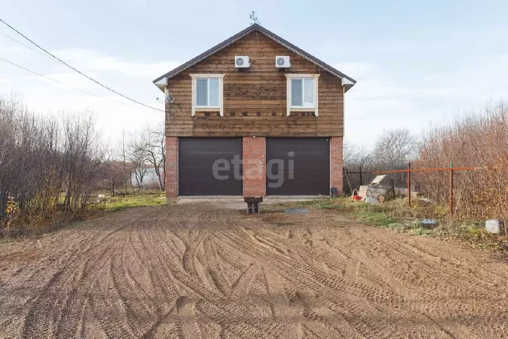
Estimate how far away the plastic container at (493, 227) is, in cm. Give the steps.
Endpoints: (485, 226), (500, 226)
True span ≈ 30.6 cm
Span in pixels = 500 - 485 = 15 px
Focal length ≈ 370 px
Distance from the camera = focal length · true span / span in pixels = 370 · 30.6 / 15 = 754.8 cm
